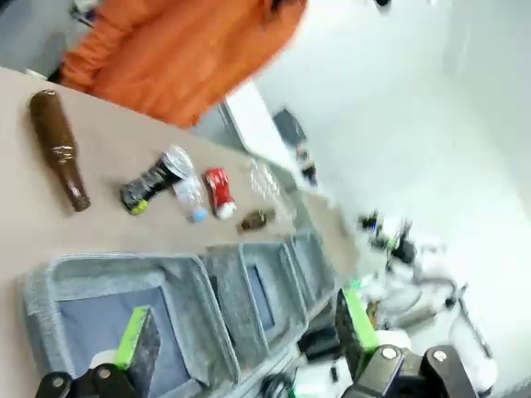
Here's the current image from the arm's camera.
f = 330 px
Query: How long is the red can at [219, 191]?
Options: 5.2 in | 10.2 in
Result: 5.2 in
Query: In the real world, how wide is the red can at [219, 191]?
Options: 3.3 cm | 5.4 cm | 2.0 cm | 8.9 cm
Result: 5.4 cm
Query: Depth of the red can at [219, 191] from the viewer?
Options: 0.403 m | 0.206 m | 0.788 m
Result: 0.788 m
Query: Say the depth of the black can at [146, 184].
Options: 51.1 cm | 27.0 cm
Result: 51.1 cm
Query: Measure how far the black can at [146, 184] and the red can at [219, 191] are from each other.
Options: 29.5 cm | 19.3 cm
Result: 29.5 cm
